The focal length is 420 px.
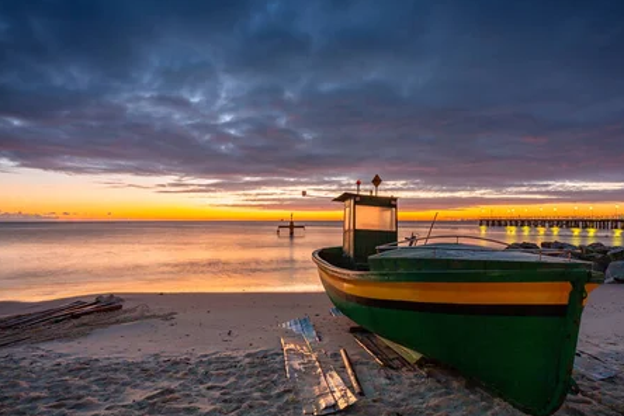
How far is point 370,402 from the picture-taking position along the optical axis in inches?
213

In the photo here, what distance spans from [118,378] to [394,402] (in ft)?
13.9

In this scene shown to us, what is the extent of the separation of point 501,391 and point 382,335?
8.25 ft

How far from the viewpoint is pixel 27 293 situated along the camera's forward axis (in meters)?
19.1

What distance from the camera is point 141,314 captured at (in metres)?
12.0

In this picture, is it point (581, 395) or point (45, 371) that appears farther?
point (45, 371)

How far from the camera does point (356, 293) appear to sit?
7812mm

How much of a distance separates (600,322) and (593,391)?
18.4ft

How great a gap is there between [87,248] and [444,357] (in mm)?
53216

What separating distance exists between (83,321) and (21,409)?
19.9 ft

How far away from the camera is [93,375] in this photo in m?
6.69

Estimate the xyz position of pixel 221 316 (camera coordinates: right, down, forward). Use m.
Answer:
(-2.45, 3.00, 11.48)

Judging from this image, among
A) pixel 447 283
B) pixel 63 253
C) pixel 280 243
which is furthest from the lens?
pixel 280 243

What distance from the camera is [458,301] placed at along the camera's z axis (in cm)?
520

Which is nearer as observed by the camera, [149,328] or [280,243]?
[149,328]

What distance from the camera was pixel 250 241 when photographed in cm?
6596

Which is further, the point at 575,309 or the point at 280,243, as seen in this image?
the point at 280,243

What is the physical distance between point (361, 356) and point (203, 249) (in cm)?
4303

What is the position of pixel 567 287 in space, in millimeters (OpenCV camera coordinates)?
(2811, 881, 4382)

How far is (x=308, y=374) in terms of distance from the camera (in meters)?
6.46

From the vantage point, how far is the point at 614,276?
16559 millimetres

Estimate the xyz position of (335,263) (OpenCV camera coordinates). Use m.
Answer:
(0.76, 1.80, 13.22)

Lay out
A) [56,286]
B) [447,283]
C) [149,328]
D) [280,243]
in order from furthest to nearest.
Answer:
[280,243]
[56,286]
[149,328]
[447,283]
